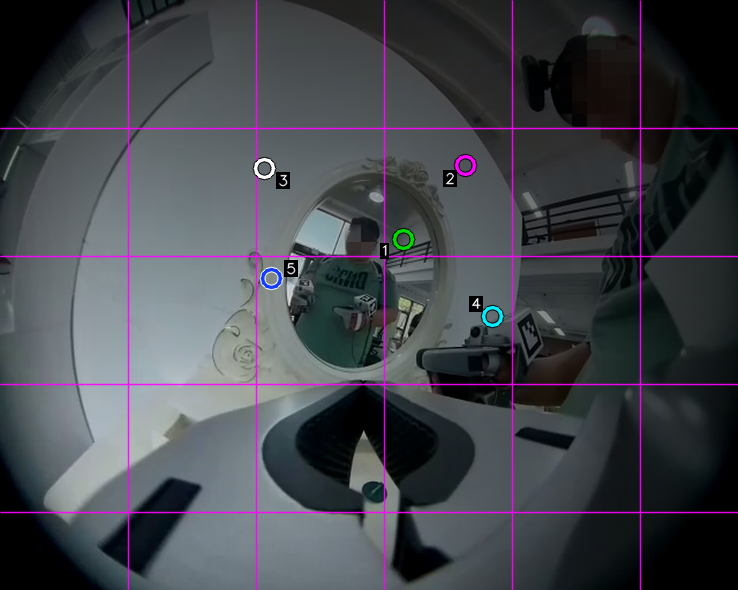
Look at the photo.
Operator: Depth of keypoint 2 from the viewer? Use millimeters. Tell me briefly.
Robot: Roughly 592 mm.
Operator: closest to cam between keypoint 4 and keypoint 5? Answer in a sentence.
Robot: Pretty sure it's keypoint 5.
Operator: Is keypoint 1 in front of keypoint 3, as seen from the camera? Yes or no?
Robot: no
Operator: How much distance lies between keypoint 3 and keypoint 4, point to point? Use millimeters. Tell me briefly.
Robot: Around 982 mm, point to point.
